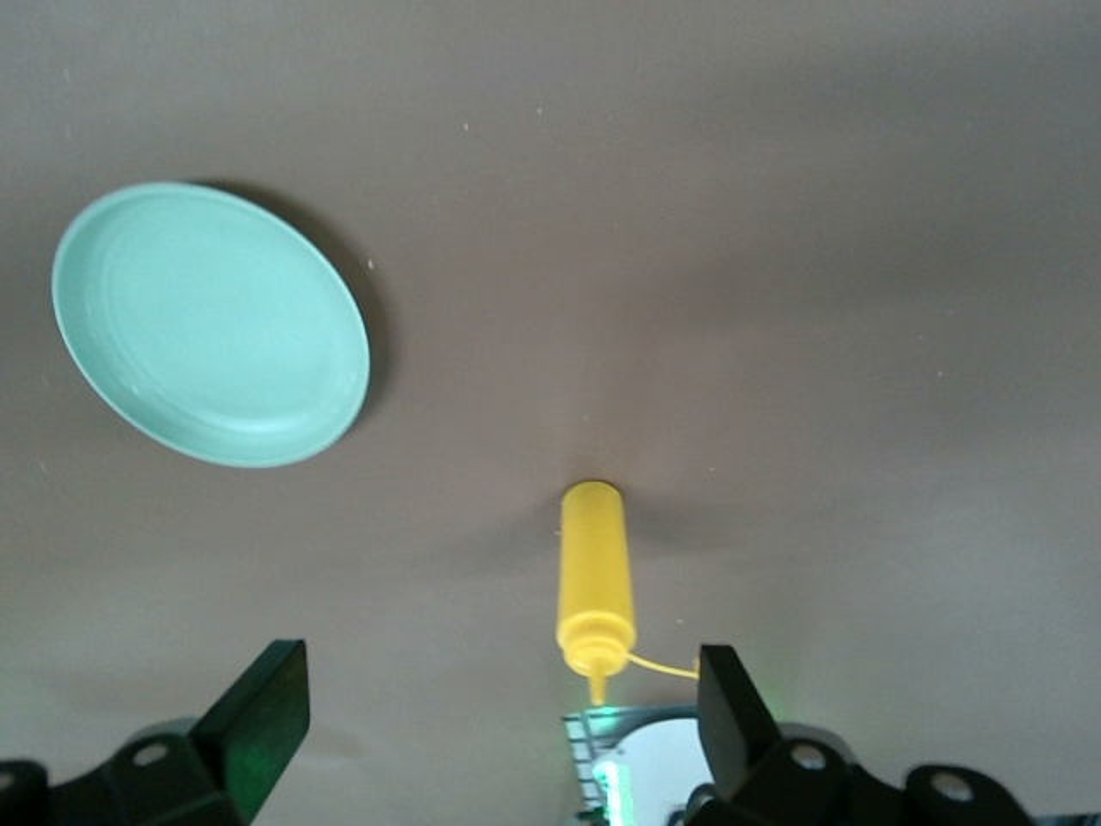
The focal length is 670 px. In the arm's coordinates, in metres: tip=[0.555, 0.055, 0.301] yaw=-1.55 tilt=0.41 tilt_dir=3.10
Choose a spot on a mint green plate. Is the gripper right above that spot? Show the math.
Mint green plate: at (209, 326)
Where the gripper would land: (544, 269)
Error right in the picture ≈ -0.227 m
Error up in the picture ≈ -0.037 m
Picture right, in the arm's axes = (cos(yaw), sin(yaw)) = (cos(-1.55), sin(-1.55)) = (0.021, -1.000)
Picture up, in the arm's axes = (-sin(yaw), cos(yaw)) = (1.000, 0.021)
Move = error right × picture right + error up × picture up = -0.227 × (0.021, -1.000) + (-0.037) × (1.000, 0.021) = (-0.042, 0.226) m
Goal = tip + move = (0.555, 0.055) + (-0.042, 0.226) = (0.513, 0.281) m
Distance to move = √((-0.042)² + 0.226²) = 0.230 m
Lined up (within 0.02 m)? 0.230 ≥ 0.02, so no
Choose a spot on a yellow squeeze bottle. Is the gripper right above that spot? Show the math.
Yellow squeeze bottle: at (597, 577)
Where the gripper would land: (544, 269)
Error right in the picture ≈ 0.033 m
Error up in the picture ≈ -0.173 m
Picture right, in the arm's axes = (cos(yaw), sin(yaw)) = (cos(-1.55), sin(-1.55)) = (0.021, -1.000)
Picture up, in the arm's axes = (-sin(yaw), cos(yaw)) = (1.000, 0.021)
Move = error right × picture right + error up × picture up = 0.033 × (0.021, -1.000) + (-0.173) × (1.000, 0.021) = (-0.172, -0.037) m
Goal = tip + move = (0.555, 0.055) + (-0.172, -0.037) = (0.383, 0.018) m
Distance to move = √((-0.172)² + (-0.037)²) = 0.176 m
Lined up (within 0.02 m)? 0.176 ≥ 0.02, so no
